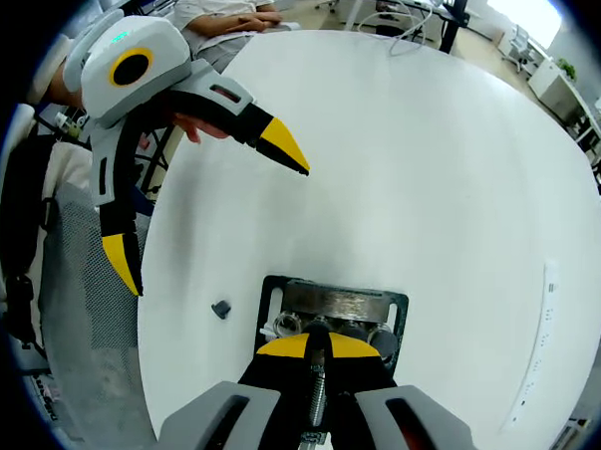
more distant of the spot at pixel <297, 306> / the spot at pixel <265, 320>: The spot at pixel <265, 320>.
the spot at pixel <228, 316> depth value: 8 inches.
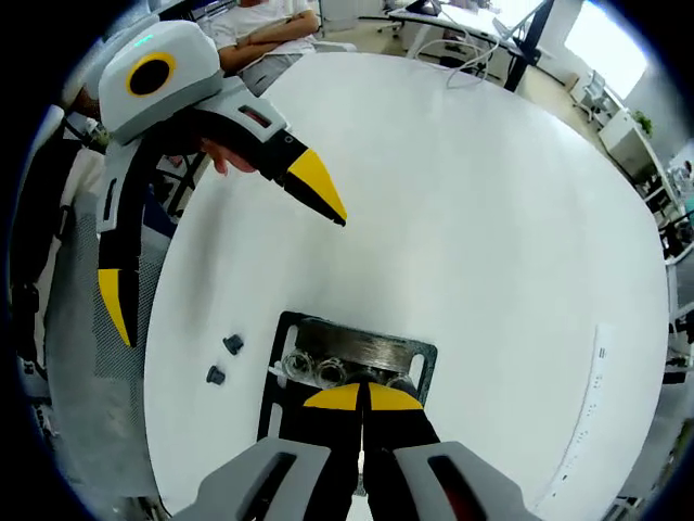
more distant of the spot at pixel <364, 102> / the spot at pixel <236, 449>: The spot at pixel <364, 102>.
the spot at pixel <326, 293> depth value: 8 inches.
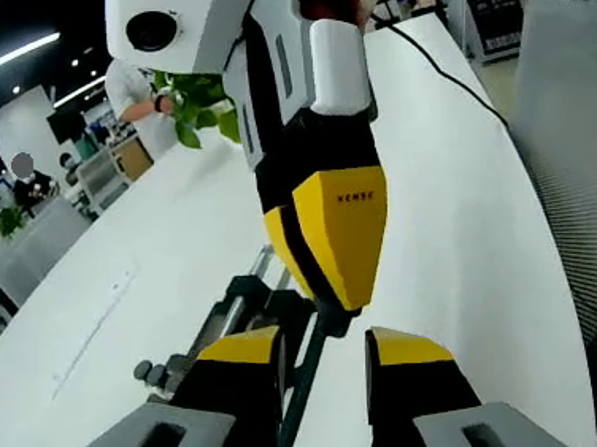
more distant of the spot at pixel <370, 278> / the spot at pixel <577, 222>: The spot at pixel <577, 222>.
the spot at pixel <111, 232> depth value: 31 inches.
